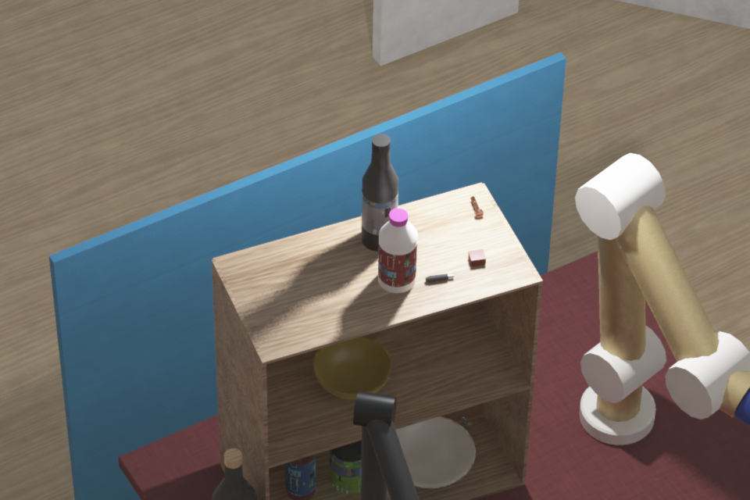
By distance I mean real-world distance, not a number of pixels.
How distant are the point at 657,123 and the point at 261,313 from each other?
2344 millimetres

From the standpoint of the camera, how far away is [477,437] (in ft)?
16.49

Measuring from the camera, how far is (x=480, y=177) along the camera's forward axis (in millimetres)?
5339

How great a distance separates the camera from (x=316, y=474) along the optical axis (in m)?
4.96

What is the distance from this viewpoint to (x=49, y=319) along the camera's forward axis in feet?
20.31

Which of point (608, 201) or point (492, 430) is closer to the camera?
point (608, 201)

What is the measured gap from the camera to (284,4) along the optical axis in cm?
692.6

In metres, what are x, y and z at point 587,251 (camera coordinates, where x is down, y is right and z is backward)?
(0.003, 0.488, -6.358)

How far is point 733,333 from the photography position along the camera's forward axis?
6.19 meters

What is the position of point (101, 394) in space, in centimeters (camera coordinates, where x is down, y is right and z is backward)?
(26.9, -51.0, -516.8)

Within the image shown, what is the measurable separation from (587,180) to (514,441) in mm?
1681

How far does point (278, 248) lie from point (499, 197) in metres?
0.90

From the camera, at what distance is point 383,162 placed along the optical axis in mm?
4480

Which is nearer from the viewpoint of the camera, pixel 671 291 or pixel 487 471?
pixel 671 291

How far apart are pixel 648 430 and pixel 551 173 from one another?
653mm

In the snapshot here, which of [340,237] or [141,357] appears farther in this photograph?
[141,357]

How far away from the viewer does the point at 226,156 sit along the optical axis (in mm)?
6553
